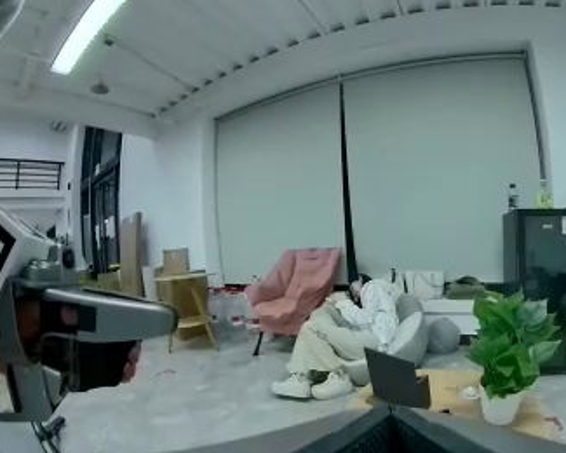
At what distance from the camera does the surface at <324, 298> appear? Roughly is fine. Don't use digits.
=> Seven feet
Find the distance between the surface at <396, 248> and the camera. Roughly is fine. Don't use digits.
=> Seven feet
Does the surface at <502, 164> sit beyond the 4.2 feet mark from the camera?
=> Yep
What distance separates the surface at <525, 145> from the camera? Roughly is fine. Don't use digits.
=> Five feet
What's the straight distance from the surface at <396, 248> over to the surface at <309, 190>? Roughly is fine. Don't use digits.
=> Three feet
